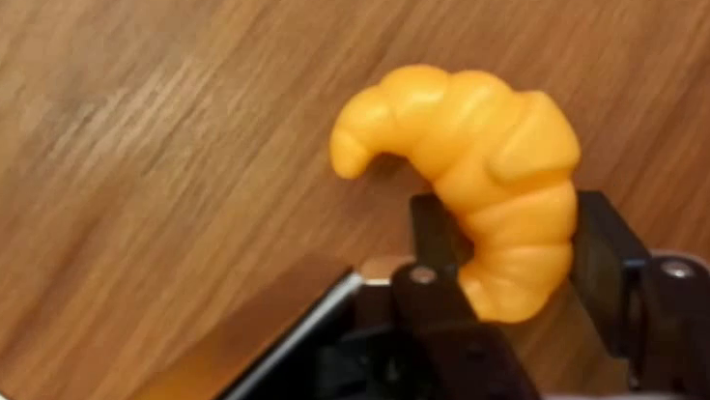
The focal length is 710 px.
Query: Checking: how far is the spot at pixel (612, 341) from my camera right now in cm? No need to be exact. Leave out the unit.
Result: 14
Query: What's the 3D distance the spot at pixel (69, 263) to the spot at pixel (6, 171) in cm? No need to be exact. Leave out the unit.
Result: 3
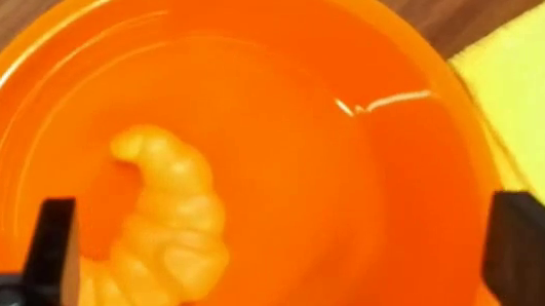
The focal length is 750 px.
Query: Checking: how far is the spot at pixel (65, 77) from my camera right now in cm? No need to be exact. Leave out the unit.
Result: 22
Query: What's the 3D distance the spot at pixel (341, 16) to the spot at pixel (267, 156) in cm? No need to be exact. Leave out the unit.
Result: 5
